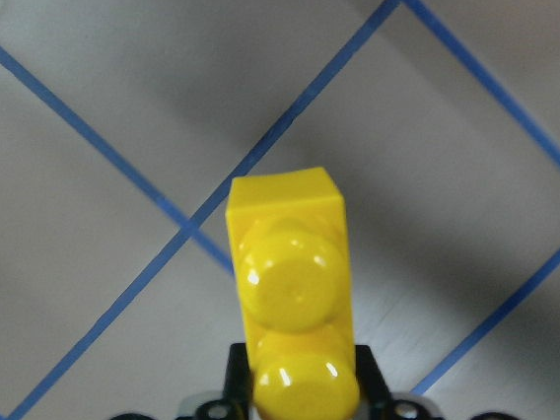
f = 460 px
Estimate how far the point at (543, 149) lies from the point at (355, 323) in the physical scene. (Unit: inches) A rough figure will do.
8 inches.
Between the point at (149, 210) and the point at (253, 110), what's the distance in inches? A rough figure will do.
5 inches.
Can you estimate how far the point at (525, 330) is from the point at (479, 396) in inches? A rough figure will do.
3 inches.
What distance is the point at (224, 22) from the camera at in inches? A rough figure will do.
14 inches.
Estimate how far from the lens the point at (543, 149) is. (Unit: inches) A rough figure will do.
14 inches.
